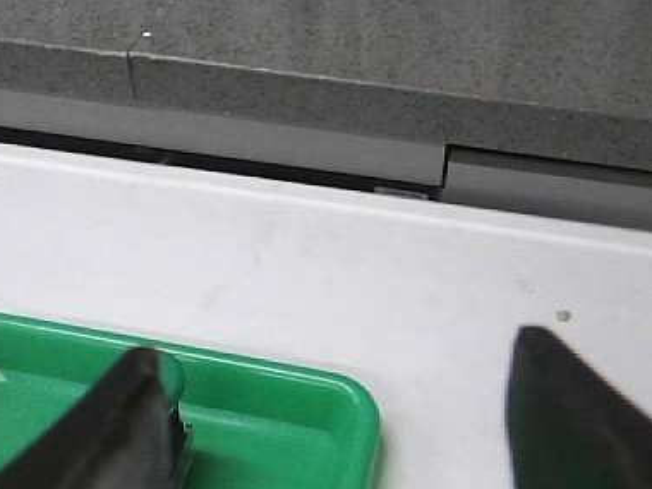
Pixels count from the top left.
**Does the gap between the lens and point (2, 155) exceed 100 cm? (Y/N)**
N.

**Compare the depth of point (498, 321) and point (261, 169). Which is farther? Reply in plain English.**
Point (261, 169) sits farther back.

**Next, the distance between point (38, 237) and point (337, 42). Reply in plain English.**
Somewhere around 24.7 cm.

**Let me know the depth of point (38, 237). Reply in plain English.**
58.3 cm.

